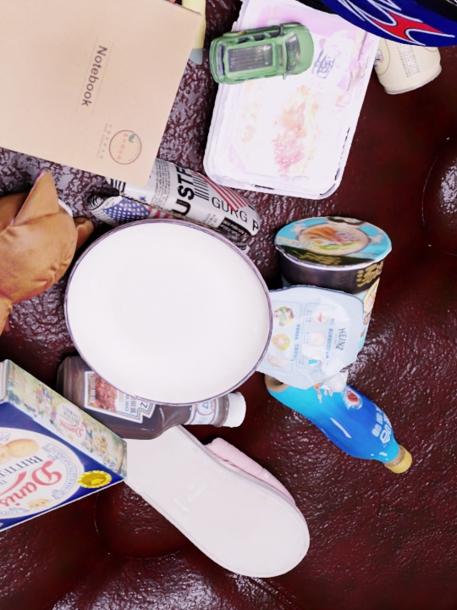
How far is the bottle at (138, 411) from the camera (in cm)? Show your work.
Edges: (57, 379), (242, 422)
True span ≈ 19.4 cm
Span in pixels = √((242 − 57)² + (422 − 379)²) = 190 px
Focal length ≈ 780 px
Depth = focal length × true span ÷ span in pixels = 780 × 19.4 ÷ 190 = 79.6 cm
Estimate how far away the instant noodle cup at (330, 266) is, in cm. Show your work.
Edges: (274, 240), (381, 273)
True span ≈ 11.3 cm
Span in pixels = √((381 − 274)² + (273 − 240)²) = 112 px
Depth = focal length × true span ÷ span in pixels = 780 × 11.3 ÷ 112 = 78.7 cm
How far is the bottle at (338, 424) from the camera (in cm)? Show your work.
Edges: (272, 377), (394, 472)
True span ≈ 17.3 cm
Span in pixels = √((394 − 272)² + (472 − 377)²) = 155 px
Depth = focal length × true span ÷ span in pixels = 780 × 17.3 ÷ 155 = 87.1 cm
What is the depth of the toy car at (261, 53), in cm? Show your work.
Edges: (209, 61), (313, 45)
True span ≈ 8.8 cm
Span in pixels = √((313 − 209)² + (61 − 45)²) = 105 px
Depth = focal length × true span ÷ span in pixels = 780 × 8.8 ÷ 105 = 65.4 cm
